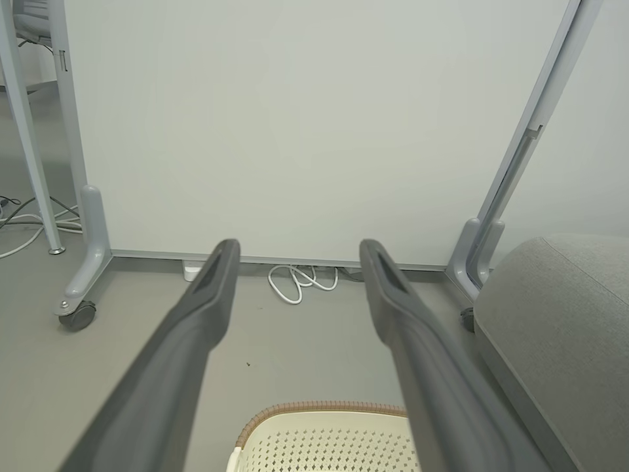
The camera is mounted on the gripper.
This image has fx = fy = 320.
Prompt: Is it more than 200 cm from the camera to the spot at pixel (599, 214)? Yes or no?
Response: No

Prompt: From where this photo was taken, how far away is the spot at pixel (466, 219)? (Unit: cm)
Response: 86.6 cm

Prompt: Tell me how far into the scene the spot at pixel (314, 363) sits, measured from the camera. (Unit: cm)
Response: 67.8 cm

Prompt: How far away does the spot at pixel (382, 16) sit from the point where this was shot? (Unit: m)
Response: 0.589 m

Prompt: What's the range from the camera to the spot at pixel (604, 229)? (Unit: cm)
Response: 94.7 cm

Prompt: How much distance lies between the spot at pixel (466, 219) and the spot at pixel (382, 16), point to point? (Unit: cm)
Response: 54.5 cm

